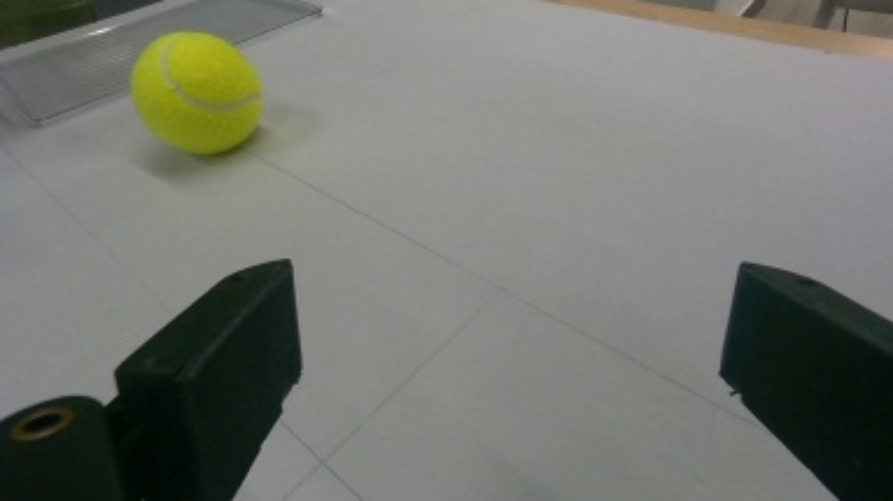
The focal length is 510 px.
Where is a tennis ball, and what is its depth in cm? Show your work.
Position in the image: (194, 78)
Edges: (195, 33), (195, 152)
Apparent span = 152 - 33 = 119 px
Real span ~ 6.4 cm
Depth = focal length * real span / apparent span = 510 * 6.4 / 119 = 27.4 cm
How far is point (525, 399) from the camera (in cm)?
17.2
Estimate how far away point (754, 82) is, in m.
0.317
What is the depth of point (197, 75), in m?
0.265
